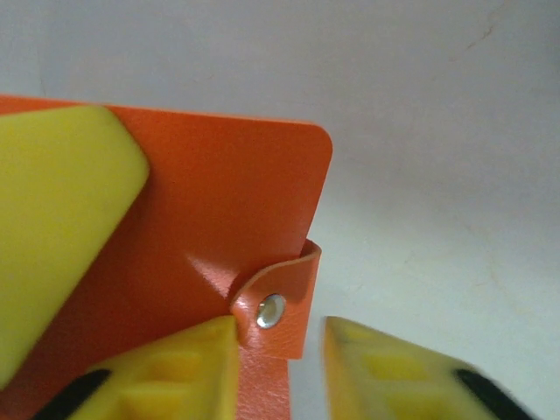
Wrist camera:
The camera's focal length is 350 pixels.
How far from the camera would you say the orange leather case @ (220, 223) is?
0.082 metres.
